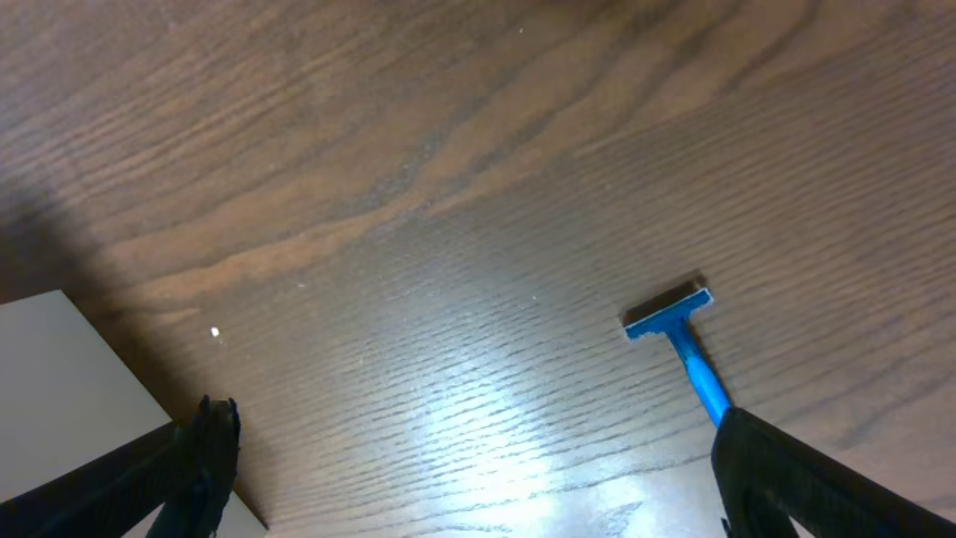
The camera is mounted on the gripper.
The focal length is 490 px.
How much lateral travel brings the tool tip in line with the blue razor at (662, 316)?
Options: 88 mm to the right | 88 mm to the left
88 mm to the right
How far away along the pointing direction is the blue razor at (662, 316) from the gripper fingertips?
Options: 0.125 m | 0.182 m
0.125 m
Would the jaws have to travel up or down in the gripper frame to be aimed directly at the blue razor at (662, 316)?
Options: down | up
down
